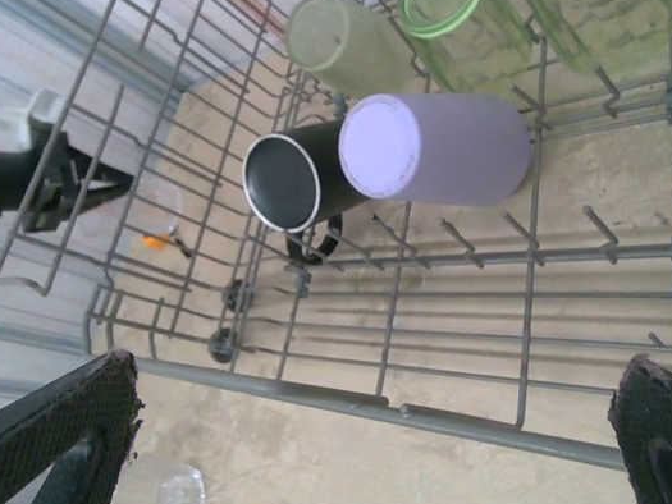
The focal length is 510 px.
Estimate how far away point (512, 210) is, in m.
0.397
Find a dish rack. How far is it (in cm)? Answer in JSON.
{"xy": [452, 321], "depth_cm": 39.0}
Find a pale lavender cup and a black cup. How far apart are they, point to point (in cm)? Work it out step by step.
Pale lavender cup: at (448, 149), depth ≈ 29.5 cm
Black cup: at (295, 184), depth ≈ 39.2 cm
Difference in the image plane ≈ 10.5 cm
Depth difference = 39.2 − 29.5 = 9.7 cm
Distance = √(difference in the image plane² + depth difference²) = √(10.5² + 9.7²) = 14.3 cm
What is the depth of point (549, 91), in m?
0.414
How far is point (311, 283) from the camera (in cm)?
49.8
